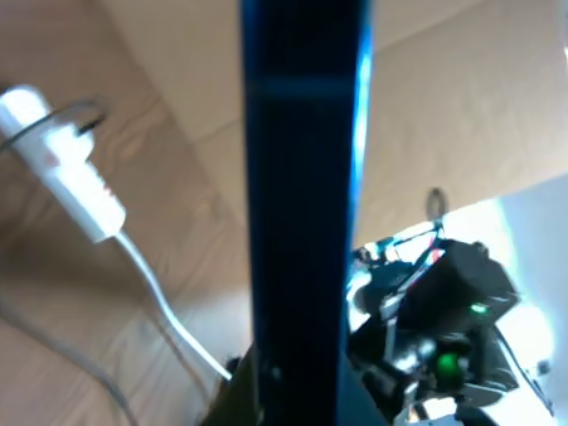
Question: Estimate the true distance between the spot at x=102, y=106 and the phone @ x=302, y=174. Measure in inches. Just the number.
Answer: 29.0

Question: How far back is the socket @ x=82, y=192 relative to the phone @ x=302, y=174, as seen by the camera, in inches? Just the number.
Answer: 19.1

Question: How far away from the viewer does the white adapter @ x=15, y=107 sit, in inches? Just the number.
Answer: 19.2

Question: Depth to the spot at x=228, y=14, please. Measure in inches. Just the number.
Answer: 32.3

Question: depth of the spot at x=132, y=68
Measure in inches. Just the number.
Answer: 33.3

